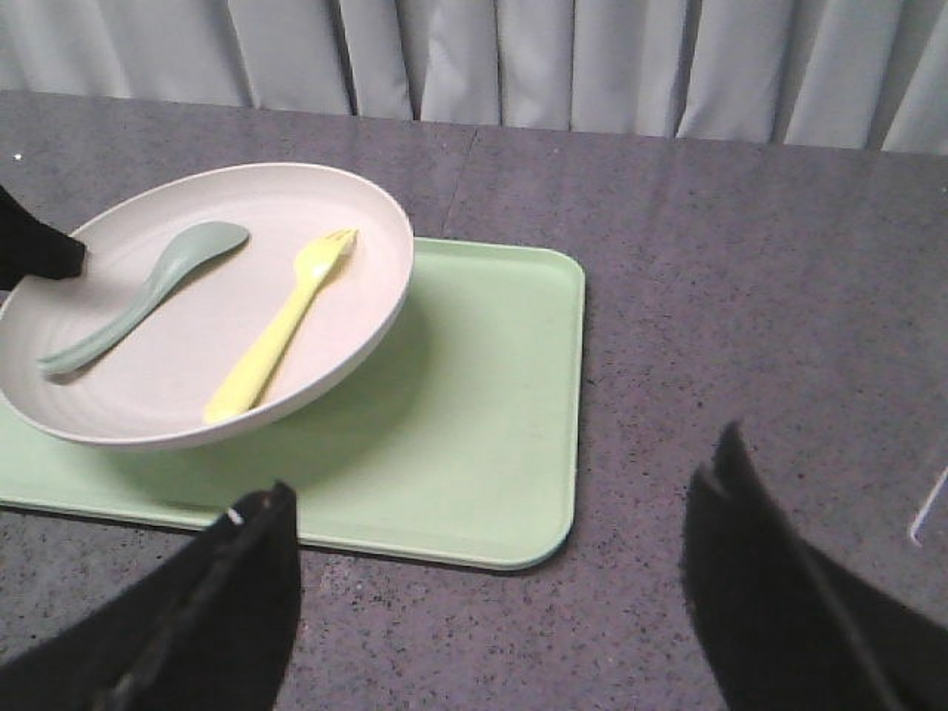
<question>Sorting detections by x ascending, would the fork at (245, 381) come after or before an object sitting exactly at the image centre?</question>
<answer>Before</answer>
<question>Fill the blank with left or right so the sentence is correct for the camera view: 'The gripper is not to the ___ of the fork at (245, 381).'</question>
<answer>Left</answer>
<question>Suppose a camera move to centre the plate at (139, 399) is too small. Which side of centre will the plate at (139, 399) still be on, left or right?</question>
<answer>Left</answer>
